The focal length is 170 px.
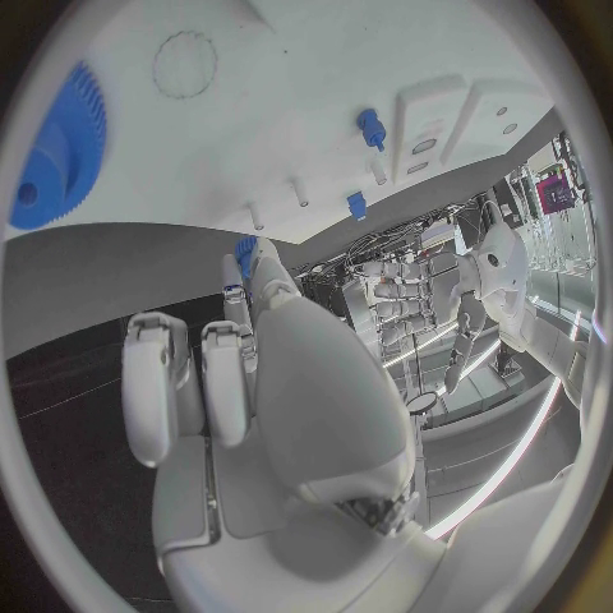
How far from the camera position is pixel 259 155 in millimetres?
87

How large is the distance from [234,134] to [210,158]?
1.8 centimetres

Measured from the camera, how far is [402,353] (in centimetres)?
415.3

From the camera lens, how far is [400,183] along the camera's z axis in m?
0.16

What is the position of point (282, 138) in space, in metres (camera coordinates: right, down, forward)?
(-0.011, -0.078, 0.082)

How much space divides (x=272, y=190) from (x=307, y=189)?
0.04 m

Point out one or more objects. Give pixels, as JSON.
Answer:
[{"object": "blue gear", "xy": [58, 146]}]

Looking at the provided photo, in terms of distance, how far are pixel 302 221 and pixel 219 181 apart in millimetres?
133

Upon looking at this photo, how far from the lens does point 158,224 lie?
0.322ft

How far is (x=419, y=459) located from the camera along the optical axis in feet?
5.75

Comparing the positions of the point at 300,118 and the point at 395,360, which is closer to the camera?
the point at 300,118

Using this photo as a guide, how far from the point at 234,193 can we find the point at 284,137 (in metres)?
0.05

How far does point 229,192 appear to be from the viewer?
106 mm

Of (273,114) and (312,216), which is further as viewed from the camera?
(312,216)

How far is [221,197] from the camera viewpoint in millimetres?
107

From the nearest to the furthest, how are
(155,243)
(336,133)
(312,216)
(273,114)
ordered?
1. (273,114)
2. (336,133)
3. (155,243)
4. (312,216)

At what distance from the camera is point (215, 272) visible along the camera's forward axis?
264 mm

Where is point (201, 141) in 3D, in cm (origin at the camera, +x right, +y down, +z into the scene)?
(-4.9, -6.4, 6.0)
